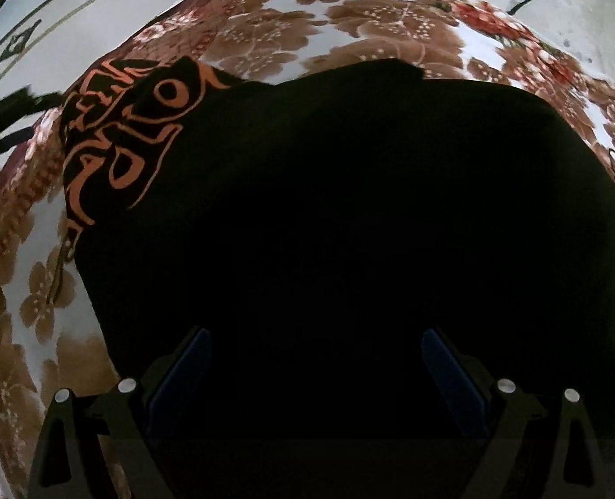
Q: Depth-wise, the surface at (134, 195) or the surface at (296, 54): which comes first?
A: the surface at (134, 195)
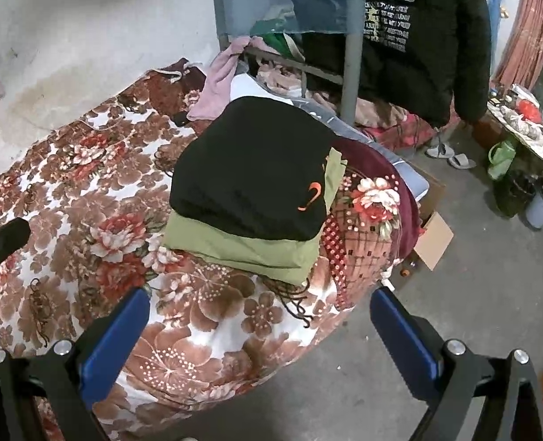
Q: Depth-wise, the surface at (476, 151) or the surface at (251, 51): which comes first?
A: the surface at (251, 51)
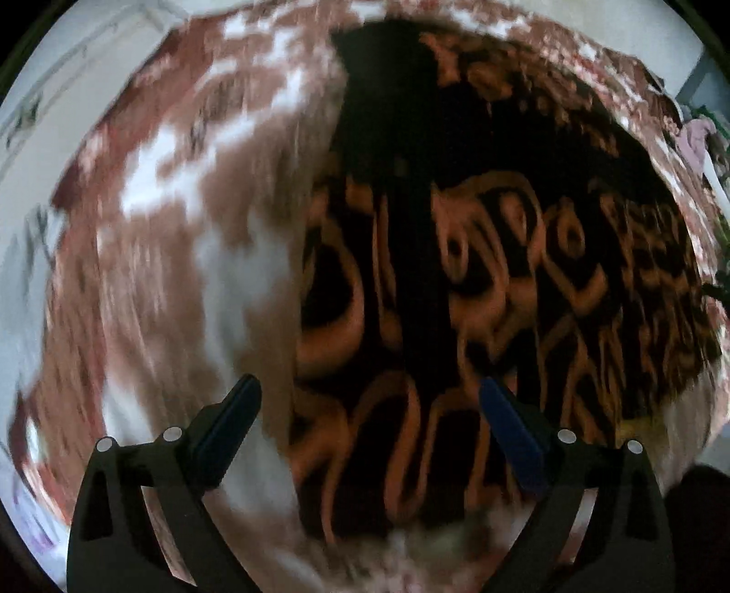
Q: Depth-wise, the surface at (156, 262) or the surface at (421, 126): which comes first?
A: the surface at (156, 262)
